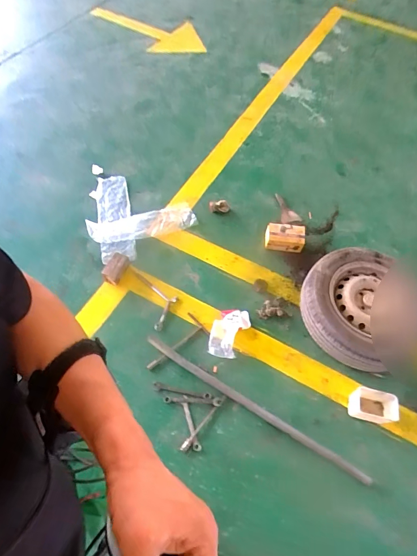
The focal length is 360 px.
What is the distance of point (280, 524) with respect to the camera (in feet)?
3.87

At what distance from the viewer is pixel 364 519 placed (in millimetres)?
1188

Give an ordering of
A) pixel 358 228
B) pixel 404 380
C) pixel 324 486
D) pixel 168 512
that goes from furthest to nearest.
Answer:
1. pixel 358 228
2. pixel 404 380
3. pixel 324 486
4. pixel 168 512

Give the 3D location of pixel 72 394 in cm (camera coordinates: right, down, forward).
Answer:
(-12.5, 10.7, 32.6)

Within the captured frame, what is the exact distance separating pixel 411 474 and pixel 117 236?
1507 mm

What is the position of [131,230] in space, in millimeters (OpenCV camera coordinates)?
(-363, -222, 1674)

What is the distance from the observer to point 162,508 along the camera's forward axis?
25.6cm

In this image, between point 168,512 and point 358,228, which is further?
point 358,228

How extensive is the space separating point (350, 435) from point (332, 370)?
0.805ft

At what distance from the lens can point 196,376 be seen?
1.38 meters

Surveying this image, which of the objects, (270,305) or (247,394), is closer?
(247,394)

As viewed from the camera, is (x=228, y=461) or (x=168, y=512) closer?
(x=168, y=512)

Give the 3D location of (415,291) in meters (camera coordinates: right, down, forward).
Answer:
(0.918, 0.059, 1.582)

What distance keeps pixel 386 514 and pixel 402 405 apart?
0.40m

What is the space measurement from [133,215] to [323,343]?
3.362 ft

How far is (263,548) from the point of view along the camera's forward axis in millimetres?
1162

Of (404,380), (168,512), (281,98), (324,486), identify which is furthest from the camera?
(281,98)

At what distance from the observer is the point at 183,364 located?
4.585 ft

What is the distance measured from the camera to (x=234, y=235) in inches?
70.13

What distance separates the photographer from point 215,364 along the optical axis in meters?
1.42

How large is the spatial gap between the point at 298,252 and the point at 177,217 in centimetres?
61.5

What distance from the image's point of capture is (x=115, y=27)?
2.20 meters

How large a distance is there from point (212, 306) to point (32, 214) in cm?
100.6
